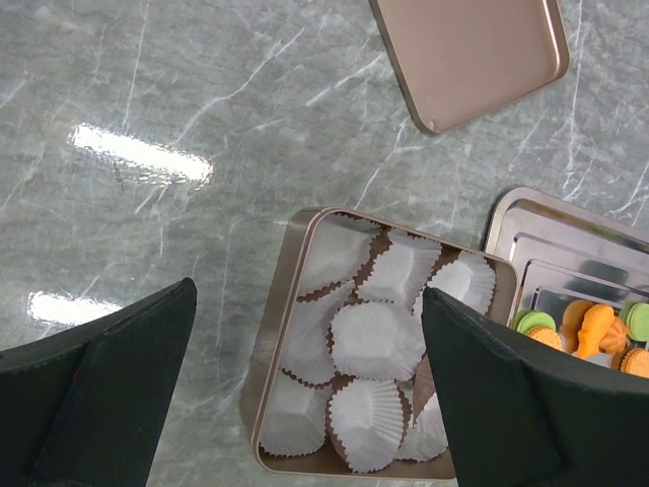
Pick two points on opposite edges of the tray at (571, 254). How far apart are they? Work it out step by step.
Physical span: about 11.1 cm
Edge pixels: (548, 311), (588, 212)
Apparent span = sqrt((588 - 548)^2 + (311 - 212)^2) = 107 px
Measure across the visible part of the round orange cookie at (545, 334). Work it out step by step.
Physical span: about 3.5 cm
Edge pixels: (530, 328), (561, 342)
Apparent span = sqrt((561 - 530)^2 + (342 - 328)^2) = 34 px
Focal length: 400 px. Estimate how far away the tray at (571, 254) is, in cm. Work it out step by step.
Distance from the camera = focal length * physical span / apparent span = 400 * 11.1 / 107 = 41.5 cm
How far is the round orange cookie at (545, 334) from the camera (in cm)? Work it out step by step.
Distance from the camera = focal length * physical span / apparent span = 400 * 3.5 / 34 = 41.2 cm
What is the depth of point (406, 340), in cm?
32.2
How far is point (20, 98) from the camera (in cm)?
24.6
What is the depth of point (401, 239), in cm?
31.7
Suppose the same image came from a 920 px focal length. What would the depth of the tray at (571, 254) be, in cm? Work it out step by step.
Distance from the camera = focal length * physical span / apparent span = 920 * 11.1 / 107 = 95.4 cm
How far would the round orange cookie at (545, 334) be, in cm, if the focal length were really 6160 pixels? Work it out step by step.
Distance from the camera = focal length * physical span / apparent span = 6160 * 3.5 / 34 = 634.1 cm
